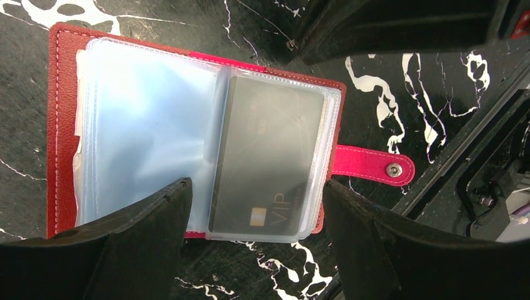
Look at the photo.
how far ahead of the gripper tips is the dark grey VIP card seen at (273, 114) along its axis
2.7 centimetres
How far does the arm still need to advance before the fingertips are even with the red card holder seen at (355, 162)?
3.5 centimetres
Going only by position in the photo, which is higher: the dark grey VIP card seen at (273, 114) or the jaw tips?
the dark grey VIP card seen at (273, 114)
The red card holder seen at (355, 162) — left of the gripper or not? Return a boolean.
false
